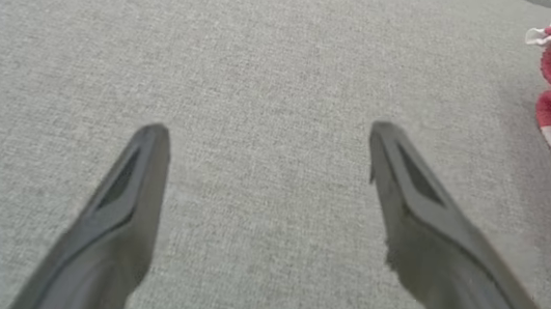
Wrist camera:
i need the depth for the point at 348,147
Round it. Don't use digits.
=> twenty-two centimetres
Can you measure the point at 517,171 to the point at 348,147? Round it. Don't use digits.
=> eight centimetres
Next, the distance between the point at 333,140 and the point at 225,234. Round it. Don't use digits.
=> seven centimetres
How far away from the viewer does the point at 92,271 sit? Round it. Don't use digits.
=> seven centimetres
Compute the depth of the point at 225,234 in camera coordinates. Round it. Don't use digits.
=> eighteen centimetres
